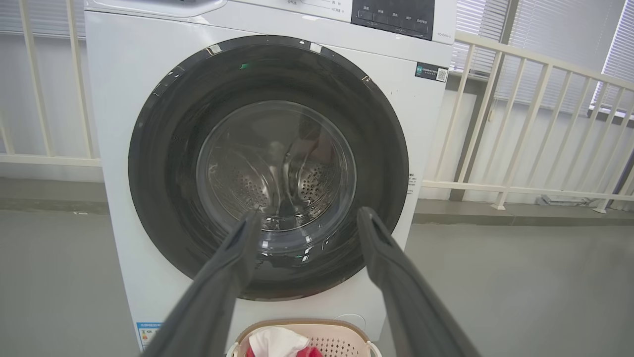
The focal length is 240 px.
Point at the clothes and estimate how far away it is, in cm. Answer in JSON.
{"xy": [277, 342], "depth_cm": 51.7}
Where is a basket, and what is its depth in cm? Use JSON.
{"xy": [302, 324], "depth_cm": 58.0}
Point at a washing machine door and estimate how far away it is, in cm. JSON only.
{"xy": [164, 164], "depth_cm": 40.2}
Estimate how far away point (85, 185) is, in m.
1.27
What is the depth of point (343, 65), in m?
0.38
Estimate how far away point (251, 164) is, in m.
0.49
